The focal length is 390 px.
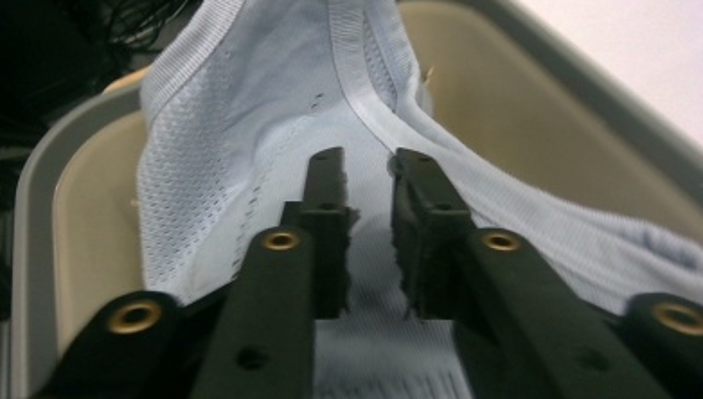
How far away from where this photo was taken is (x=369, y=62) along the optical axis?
150mm

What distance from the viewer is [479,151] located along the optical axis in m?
0.21

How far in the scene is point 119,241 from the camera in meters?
0.17

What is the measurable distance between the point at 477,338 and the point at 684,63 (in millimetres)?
269

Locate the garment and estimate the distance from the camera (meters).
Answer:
(229, 115), 0.137 meters

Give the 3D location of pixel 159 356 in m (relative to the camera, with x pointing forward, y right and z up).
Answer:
(0.053, -0.027, -0.022)

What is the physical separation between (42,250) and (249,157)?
0.07 m

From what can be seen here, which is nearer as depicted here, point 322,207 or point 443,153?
point 322,207

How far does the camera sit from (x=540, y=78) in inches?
5.79

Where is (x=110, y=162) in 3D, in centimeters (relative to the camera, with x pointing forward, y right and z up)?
(16.2, -10.3, 1.6)

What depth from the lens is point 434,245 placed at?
8.1 cm

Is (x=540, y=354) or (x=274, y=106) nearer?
(x=540, y=354)

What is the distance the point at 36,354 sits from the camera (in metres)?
0.11

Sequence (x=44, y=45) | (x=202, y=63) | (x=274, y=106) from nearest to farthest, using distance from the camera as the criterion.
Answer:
1. (x=202, y=63)
2. (x=274, y=106)
3. (x=44, y=45)

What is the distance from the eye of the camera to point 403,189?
95 millimetres

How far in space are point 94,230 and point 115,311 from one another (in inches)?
4.53

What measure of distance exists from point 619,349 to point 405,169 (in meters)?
0.06

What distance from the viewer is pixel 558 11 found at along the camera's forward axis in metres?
0.28
